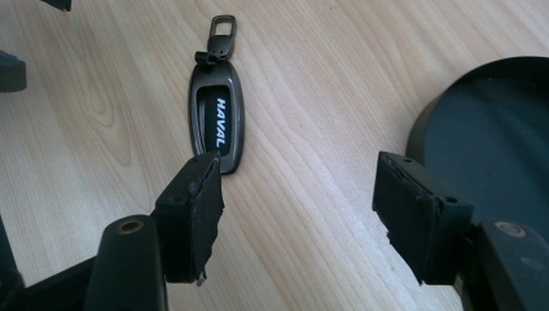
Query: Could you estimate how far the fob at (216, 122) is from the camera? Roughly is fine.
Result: 8 in.
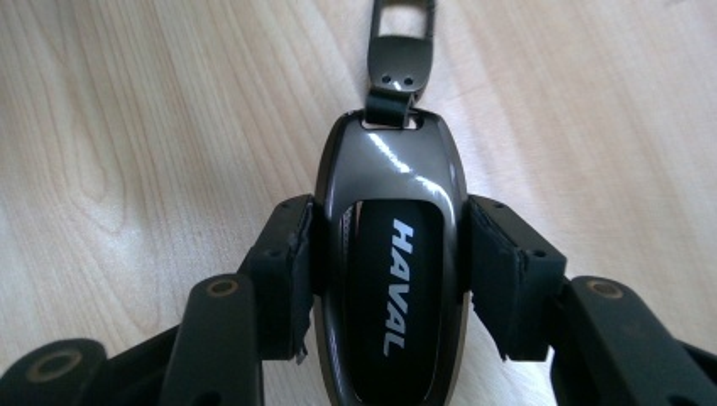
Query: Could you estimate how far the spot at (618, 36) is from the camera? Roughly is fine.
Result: 5 in.
